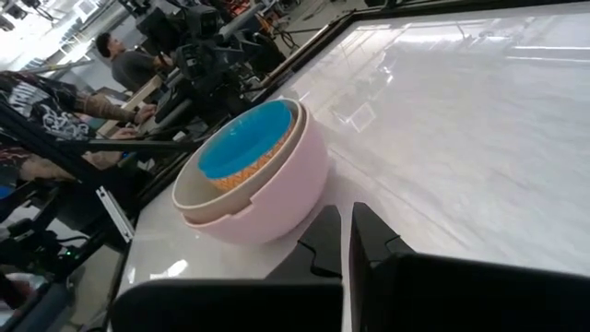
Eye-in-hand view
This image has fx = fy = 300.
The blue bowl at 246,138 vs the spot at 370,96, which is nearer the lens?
The blue bowl at 246,138.
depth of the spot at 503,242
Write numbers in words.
Two hundred two millimetres.
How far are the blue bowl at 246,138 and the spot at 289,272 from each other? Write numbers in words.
Three hundred nineteen millimetres.
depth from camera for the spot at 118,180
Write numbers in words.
Seven hundred eighty-six millimetres.
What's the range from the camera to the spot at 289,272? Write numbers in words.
Sixty-six millimetres.
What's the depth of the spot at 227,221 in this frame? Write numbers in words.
Two hundred sixty-eight millimetres.
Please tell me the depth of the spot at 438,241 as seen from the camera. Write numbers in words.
Two hundred thirty-two millimetres.
